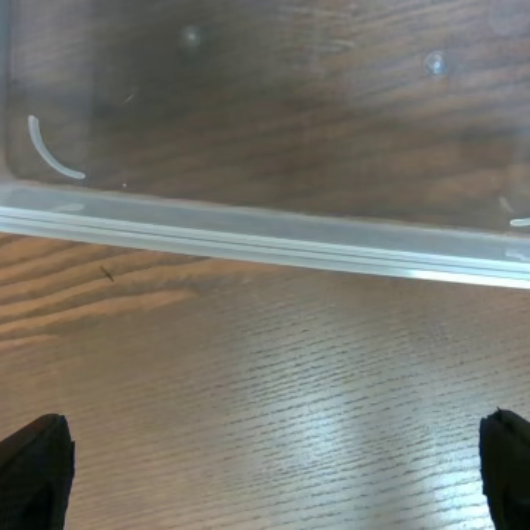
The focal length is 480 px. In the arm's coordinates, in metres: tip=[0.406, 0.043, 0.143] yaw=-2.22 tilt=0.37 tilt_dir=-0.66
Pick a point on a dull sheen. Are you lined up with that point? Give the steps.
Dull sheen: at (324, 429)
Where the gripper would land: (293, 306)
Error right in the picture ≈ 0.018 m
Error up in the picture ≈ -0.067 m
Picture right, in the arm's axes = (cos(yaw), sin(yaw)) = (cos(-2.22), sin(-2.22)) = (-0.605, -0.797)
Picture up, in the arm's axes = (-sin(yaw), cos(yaw)) = (0.797, -0.605)
Move = error right * picture right + error up * picture up = 0.018 * (-0.605, -0.797) + (-0.067) * (0.797, -0.605) = (-0.064, 0.026) m
New position = tip + move = (0.406, 0.043) + (-0.064, 0.026) = (0.342, 0.069) m
Length of the move = sqrt((-0.064)^2 + 0.026^2) = 0.069 m
Lined up (within 0.02 m)? 0.069 >= 0.02, so no
